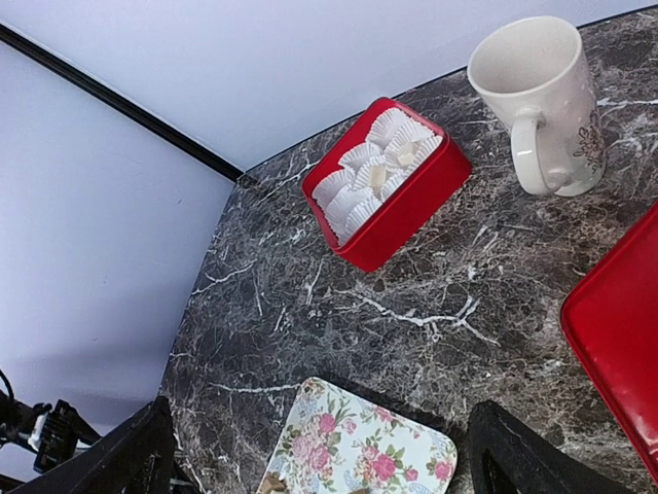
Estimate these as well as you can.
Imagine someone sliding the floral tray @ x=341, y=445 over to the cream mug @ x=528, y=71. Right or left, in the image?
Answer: right
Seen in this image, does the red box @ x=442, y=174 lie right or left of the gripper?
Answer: right
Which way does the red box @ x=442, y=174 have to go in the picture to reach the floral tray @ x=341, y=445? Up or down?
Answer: down
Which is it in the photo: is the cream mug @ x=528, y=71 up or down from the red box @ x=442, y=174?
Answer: up
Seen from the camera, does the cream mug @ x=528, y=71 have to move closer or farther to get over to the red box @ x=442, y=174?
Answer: farther
